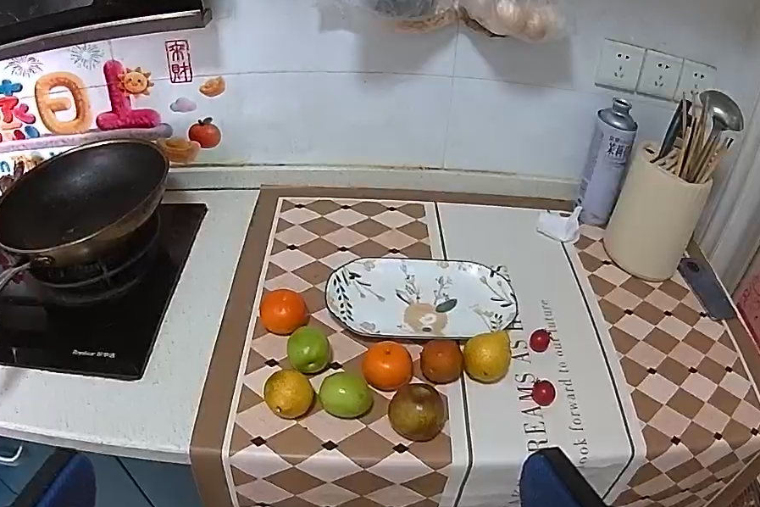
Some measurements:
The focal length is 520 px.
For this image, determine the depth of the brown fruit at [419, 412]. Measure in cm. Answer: 56.7 centimeters
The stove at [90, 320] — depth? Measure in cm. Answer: 74.3 centimeters
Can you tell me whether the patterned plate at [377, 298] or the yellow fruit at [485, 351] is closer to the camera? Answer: The yellow fruit
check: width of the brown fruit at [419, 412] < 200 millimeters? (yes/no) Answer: Yes
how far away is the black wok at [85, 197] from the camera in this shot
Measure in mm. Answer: 845 millimeters
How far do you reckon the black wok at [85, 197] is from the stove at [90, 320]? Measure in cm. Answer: 24.1 centimeters
